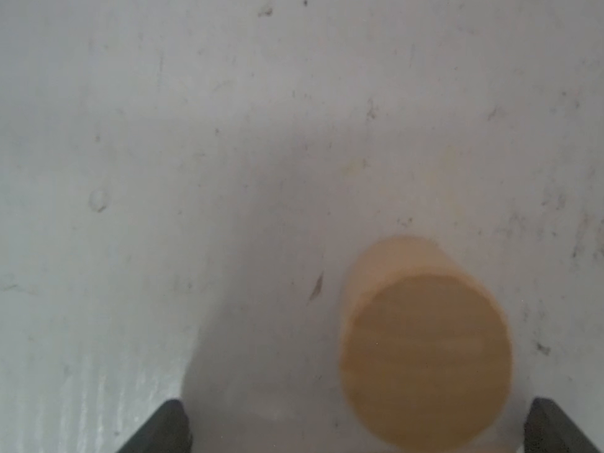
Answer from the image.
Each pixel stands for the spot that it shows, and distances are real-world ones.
Q: The spot at pixel (286,235) and the spot at pixel (151,107): distance?
A: 1.5 inches
Q: How far does the spot at pixel (445,43) lie from the point of view of this shot?
A: 3.3 inches
Q: Find the real distance, not the image one, between the spot at pixel (0,370) and the spot at pixel (130,286).
A: 1.4 inches
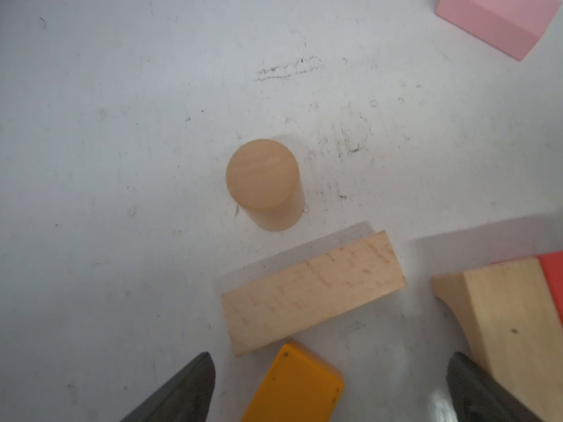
Q: The spot at pixel (544,328) and the spot at pixel (238,50): distance?
A: 7.7 inches
Q: How far does the spot at pixel (238,50) lie from the point of view of this shot?
A: 6.3 inches
Q: Find the real distance, not the image one, between the spot at pixel (554,372) and the spot at pixel (441,388).
A: 1.6 inches
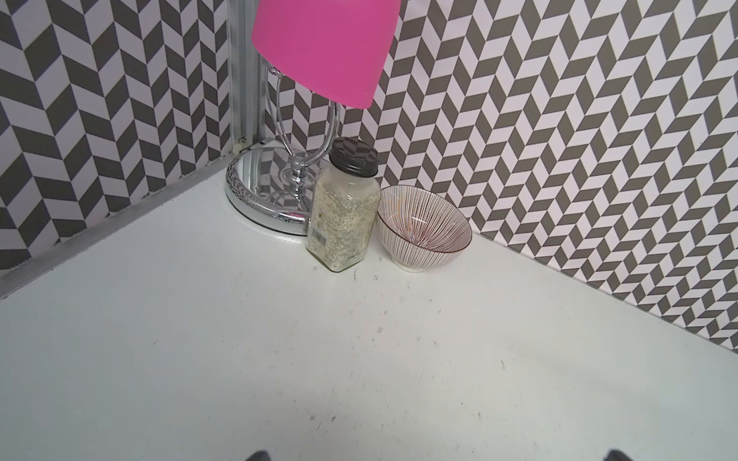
Q: The spot at pixel (139,54) and the spot at pixel (449,5): distance?
A: 12.7 inches
Q: How far does the spot at pixel (541,288) lie from the point of view of this shot?
A: 16.9 inches
Q: Find the real distance, not the image one, between the spot at pixel (657,135) and the spot at pixel (369,39).
A: 15.9 inches
